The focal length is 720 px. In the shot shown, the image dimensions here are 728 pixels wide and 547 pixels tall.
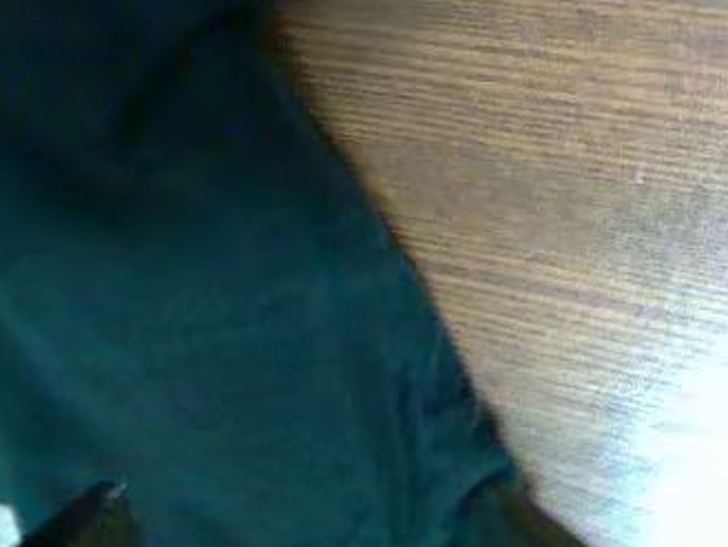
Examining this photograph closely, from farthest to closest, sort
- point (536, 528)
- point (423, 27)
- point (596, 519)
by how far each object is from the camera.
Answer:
point (596, 519)
point (423, 27)
point (536, 528)

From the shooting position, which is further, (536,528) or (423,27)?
(423,27)

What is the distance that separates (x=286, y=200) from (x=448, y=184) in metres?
0.039

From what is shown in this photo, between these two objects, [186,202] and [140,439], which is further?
[140,439]

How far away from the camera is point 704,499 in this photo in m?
0.179

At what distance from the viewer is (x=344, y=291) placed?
0.179 metres

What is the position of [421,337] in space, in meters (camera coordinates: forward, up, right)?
(0.183, -0.016, 0.014)

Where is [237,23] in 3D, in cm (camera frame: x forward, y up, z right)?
(17.1, 6.1, -3.1)

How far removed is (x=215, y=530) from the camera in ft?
0.675

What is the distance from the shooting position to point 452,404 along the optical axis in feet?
0.611

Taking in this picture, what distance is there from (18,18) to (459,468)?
6.32 inches

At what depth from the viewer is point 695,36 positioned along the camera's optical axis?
6.08 inches

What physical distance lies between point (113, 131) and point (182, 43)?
2.9 centimetres

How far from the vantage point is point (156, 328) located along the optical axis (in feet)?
0.609

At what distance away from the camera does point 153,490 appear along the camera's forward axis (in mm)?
206

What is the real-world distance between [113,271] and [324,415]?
0.066 meters

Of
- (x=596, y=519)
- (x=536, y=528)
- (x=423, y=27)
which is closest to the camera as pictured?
(x=536, y=528)

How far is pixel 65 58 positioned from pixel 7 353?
86 mm

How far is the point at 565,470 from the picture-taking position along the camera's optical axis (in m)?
0.186

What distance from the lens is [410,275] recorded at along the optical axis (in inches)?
7.18

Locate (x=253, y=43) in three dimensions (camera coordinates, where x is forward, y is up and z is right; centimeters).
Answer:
(17.3, 5.7, -2.7)

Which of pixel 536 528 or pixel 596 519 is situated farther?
pixel 596 519

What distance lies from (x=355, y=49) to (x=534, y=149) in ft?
0.159
